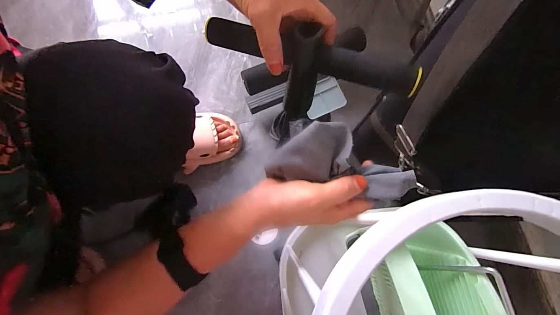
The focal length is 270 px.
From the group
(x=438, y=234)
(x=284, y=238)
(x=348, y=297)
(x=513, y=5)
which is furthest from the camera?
(x=284, y=238)

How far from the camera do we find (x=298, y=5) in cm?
26.0

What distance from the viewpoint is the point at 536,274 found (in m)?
0.530

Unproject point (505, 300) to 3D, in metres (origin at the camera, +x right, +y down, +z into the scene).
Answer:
(0.223, 0.142, 0.271)

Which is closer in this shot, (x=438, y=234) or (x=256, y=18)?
(x=256, y=18)

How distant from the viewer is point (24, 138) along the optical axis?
0.208 metres

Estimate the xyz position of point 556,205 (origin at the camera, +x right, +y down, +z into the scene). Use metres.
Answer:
(0.175, 0.030, 0.173)

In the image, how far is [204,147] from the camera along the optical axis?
581mm

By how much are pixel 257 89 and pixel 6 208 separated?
381 millimetres

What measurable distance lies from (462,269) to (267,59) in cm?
30.9

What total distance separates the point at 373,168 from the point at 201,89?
50.4 cm

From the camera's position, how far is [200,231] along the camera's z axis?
0.279 metres

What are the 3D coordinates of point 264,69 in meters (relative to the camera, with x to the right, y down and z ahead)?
(-0.028, -0.159, 0.494)

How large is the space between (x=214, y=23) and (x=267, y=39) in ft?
0.256

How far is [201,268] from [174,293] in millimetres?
53

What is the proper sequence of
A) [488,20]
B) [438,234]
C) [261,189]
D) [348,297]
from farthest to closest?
[438,234], [261,189], [488,20], [348,297]

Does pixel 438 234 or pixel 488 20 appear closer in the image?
pixel 488 20

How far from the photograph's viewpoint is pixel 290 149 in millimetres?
279

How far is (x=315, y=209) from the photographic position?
26.2 centimetres

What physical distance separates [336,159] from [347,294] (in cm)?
14.0

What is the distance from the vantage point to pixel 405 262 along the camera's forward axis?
0.307m

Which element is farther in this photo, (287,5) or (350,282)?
(287,5)

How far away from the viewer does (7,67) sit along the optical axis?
186 mm
